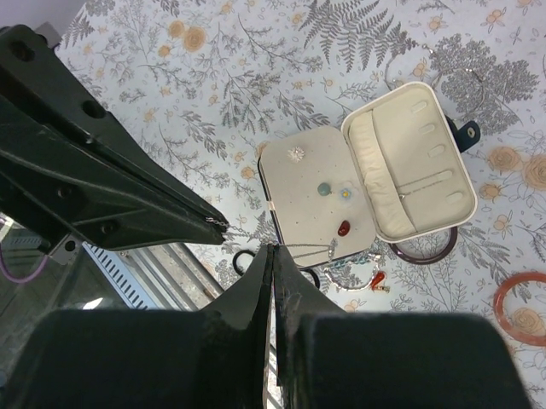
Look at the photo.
Question: So which is further, the surface at (101, 164) or the surface at (371, 197)?
Answer: The farther one is the surface at (371, 197).

Question: So which is further, the surface at (55, 140) or the surface at (171, 159)?
Answer: The farther one is the surface at (171, 159).

Question: So which is further, the surface at (272, 158) or the surface at (124, 320)?
Answer: The farther one is the surface at (272, 158).

Question: From this vantage point, how far off is the surface at (479, 31)? No need to be exact.
Answer: 384 mm from the camera.

